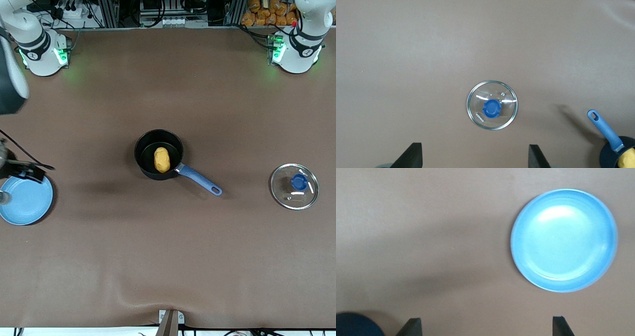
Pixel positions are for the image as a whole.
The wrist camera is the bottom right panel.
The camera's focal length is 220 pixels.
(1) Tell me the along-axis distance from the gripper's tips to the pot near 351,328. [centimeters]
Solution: 24.5 centimeters
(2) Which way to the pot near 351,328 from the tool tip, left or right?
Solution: left
